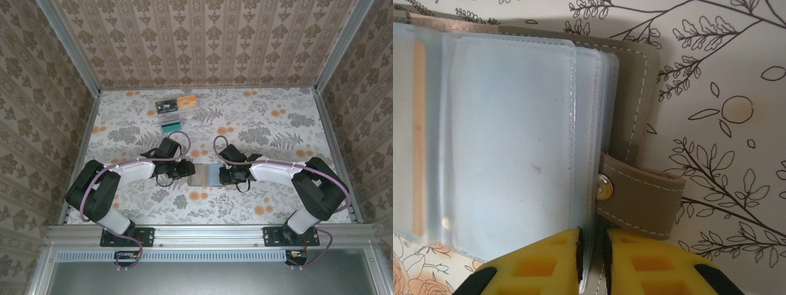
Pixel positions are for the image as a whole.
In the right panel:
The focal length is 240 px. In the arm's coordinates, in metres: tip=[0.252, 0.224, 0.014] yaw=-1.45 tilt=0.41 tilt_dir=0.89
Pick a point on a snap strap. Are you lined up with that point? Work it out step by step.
Snap strap: at (638, 196)
Spot straight below the gripper: (594, 238)
Gap right in the picture ≈ 0.018 m
Gap up in the picture ≈ 0.021 m
Picture right, in the arm's axes = (cos(yaw), sin(yaw)) = (cos(-1.45), sin(-1.45)) = (0.121, -0.993)
Picture up, in the arm's axes = (-sin(yaw), cos(yaw)) = (0.993, 0.121)
Move = gap right × picture right + gap up × picture up = 0.018 × (0.121, -0.993) + 0.021 × (0.993, 0.121) = (0.023, -0.015) m
New position = tip + move = (0.252, 0.224) + (0.023, -0.015) = (0.275, 0.209) m
Length of the move = √(0.023² + (-0.015)²) = 0.027 m
Lined up (within 0.02 m)? 0.027 ≥ 0.02, so no
